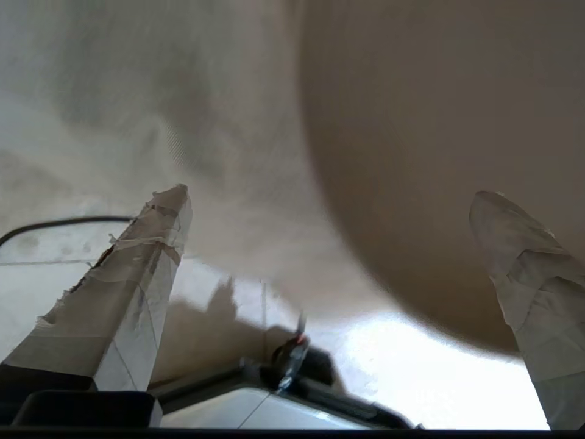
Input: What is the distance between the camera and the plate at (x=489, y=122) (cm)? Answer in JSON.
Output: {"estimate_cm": 17.0}
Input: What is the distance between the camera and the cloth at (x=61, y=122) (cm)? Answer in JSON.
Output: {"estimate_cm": 16.6}
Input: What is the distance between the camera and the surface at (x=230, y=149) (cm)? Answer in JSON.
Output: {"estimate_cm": 17.0}
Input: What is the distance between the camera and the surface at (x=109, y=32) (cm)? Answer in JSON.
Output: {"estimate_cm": 15.3}
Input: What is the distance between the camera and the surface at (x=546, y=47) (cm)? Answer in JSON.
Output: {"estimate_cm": 16.9}
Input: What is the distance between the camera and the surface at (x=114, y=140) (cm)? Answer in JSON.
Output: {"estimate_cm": 16.9}
